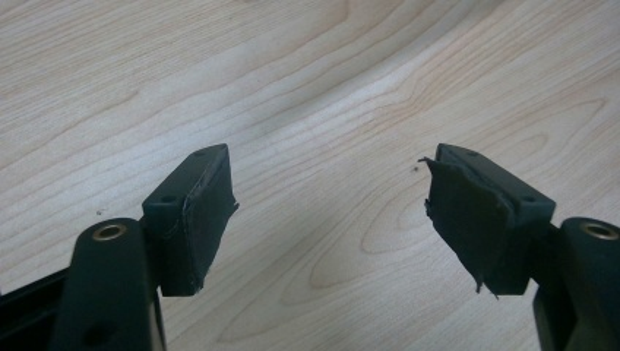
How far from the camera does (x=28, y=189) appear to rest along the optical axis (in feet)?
0.48

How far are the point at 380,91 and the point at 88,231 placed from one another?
0.495ft

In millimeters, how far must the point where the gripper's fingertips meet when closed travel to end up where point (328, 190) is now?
53

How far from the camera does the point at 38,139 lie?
6.08 inches

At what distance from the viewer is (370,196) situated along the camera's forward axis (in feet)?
0.53

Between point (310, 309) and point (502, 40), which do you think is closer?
point (310, 309)

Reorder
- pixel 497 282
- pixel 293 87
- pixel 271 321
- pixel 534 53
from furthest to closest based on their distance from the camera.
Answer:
pixel 534 53 > pixel 293 87 > pixel 271 321 > pixel 497 282

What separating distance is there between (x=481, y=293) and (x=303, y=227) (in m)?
0.09

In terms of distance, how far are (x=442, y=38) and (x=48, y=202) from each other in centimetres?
22.7

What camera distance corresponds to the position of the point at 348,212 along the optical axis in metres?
0.16

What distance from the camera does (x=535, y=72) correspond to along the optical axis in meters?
0.19

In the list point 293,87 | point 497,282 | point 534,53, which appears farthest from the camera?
point 534,53

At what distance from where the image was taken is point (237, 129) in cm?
16.4

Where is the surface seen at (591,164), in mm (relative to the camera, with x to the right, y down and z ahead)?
(157, -6, 176)

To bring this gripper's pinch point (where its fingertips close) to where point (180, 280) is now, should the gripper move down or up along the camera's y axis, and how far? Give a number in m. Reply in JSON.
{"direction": "down", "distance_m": 0.030}

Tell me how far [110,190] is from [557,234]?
0.559 ft

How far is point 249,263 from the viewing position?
147 mm

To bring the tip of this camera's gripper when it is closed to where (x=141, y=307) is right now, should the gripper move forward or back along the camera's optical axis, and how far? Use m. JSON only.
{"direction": "back", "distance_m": 0.054}

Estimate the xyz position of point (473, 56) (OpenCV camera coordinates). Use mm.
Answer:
(98, -72, 189)

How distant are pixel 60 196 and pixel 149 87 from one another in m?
0.07

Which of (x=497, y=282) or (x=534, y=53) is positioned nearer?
(x=497, y=282)

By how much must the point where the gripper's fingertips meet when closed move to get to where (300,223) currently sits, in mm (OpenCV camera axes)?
(-9, 28, 46)

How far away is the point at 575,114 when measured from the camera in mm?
184

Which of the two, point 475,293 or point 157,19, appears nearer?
point 475,293

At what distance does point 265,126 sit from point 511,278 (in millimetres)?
126

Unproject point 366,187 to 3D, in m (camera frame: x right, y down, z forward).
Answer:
(0.028, 0.006, 0.161)

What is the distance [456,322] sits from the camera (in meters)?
0.15
